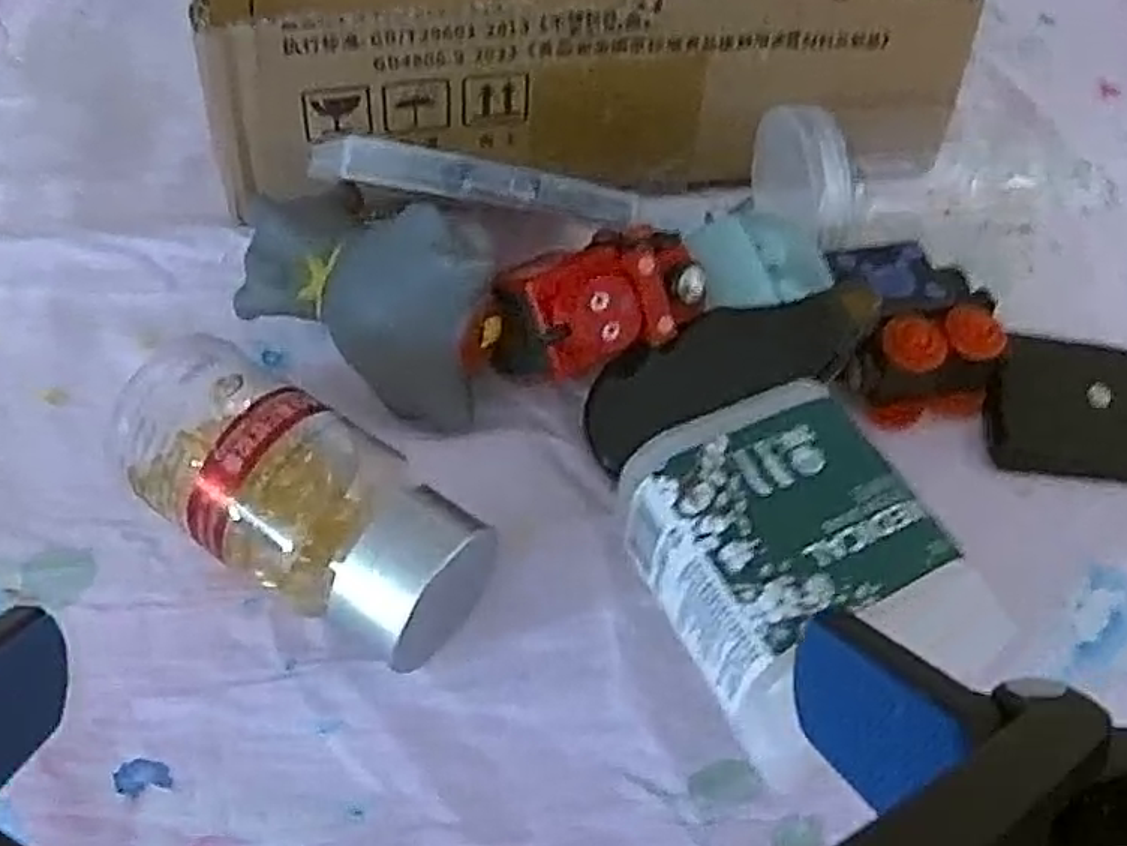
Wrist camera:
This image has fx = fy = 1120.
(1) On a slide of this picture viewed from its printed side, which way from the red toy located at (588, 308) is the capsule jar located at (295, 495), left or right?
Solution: left
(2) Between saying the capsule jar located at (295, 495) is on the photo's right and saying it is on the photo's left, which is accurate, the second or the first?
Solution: the second
